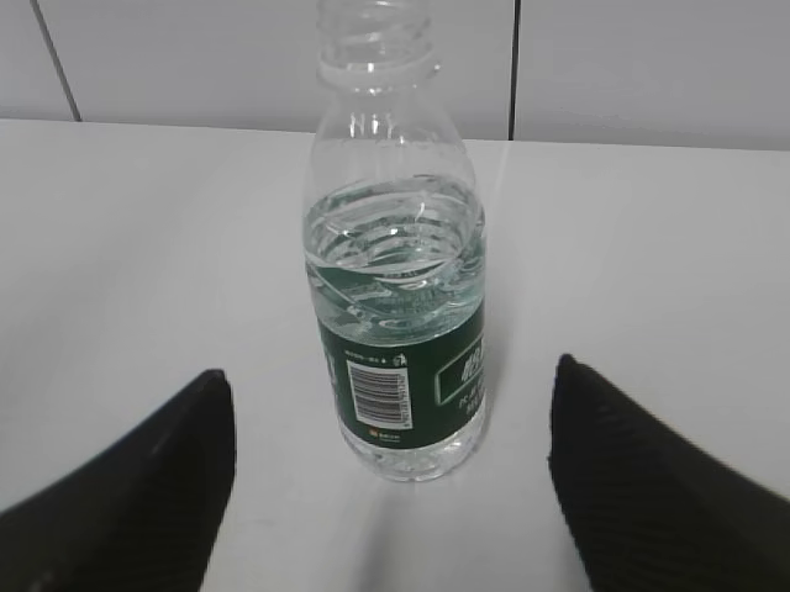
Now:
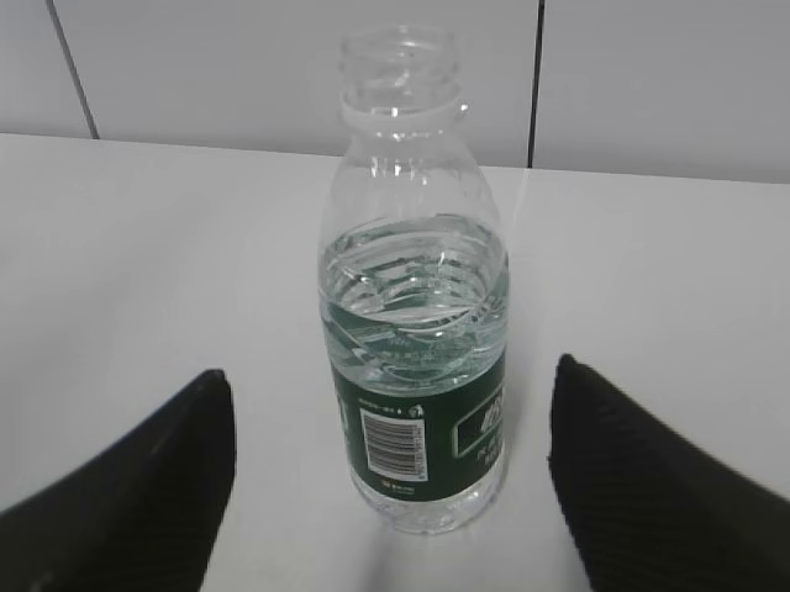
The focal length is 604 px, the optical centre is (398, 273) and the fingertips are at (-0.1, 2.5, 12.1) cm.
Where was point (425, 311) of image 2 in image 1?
[407, 265]
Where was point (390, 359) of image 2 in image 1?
[375, 313]
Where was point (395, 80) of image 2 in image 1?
[370, 35]
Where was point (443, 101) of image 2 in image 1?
[416, 57]
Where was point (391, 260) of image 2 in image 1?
[374, 220]
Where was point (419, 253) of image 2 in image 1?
[399, 213]
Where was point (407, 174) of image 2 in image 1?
[385, 131]
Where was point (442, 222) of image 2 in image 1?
[420, 183]
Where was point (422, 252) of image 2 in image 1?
[403, 211]
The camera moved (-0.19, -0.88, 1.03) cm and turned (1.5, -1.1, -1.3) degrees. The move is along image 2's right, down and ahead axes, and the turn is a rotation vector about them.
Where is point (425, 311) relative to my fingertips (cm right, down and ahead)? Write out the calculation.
Match in image 1: (407, 265)
Lens distortion: small
Corrected for the turn = (407, 265) rotated by (-1.5, 1.1, 1.3) degrees = (419, 281)
Disparity in y = 281 − 311 = -30 px
Pixels from centre = 281 − 273 = 8 px
Depth = (focal length × move down − pixels from centre × move ahead) / disparity = (604 × (-0.88) − 8 × 1.03) / (-30) = (-531.52 − 8.24) / (-30) = -539.76 / (-30) = 18.0 cm
Right of the camera = (x − centre x) × depth / focal length = (425 − 398) × 18.0 / 604 = 0.8 cm
Down from the camera = (y − centre y) × depth / focal length = (311 − 273) × 18.0 / 604 = 1.1 cm
From the fingertips = (right, down, depth) − fingertips = (0.8, 1.1, 18.0) − (-0.1, 2.5, 12.1) = (0.9, -1.4, 5.9) cm
If I closed now, would that point be between the fingertips? no
